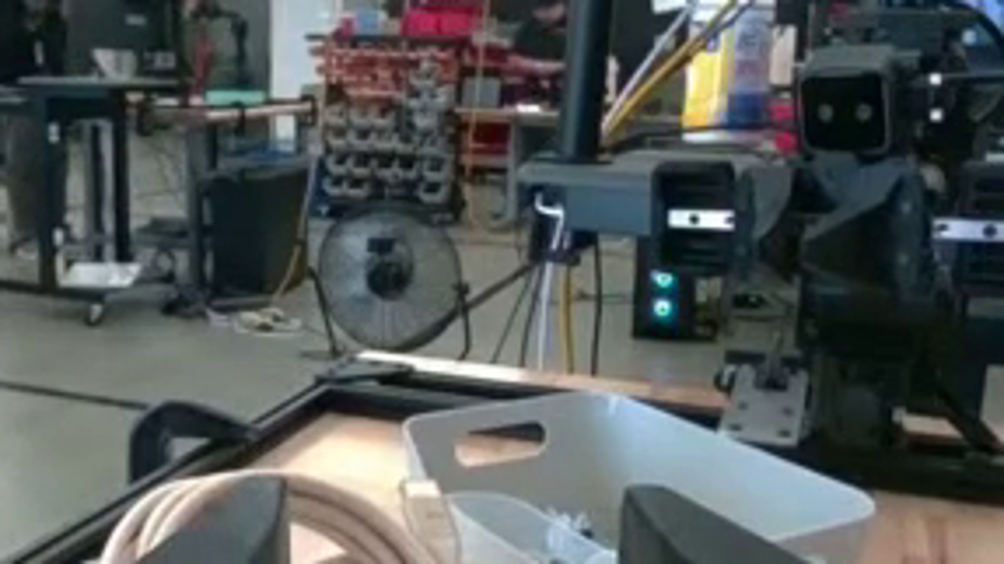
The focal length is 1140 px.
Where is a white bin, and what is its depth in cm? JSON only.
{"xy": [589, 443], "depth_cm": 60.6}
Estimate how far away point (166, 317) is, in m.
4.206
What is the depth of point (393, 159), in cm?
422.9
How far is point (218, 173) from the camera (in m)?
4.282
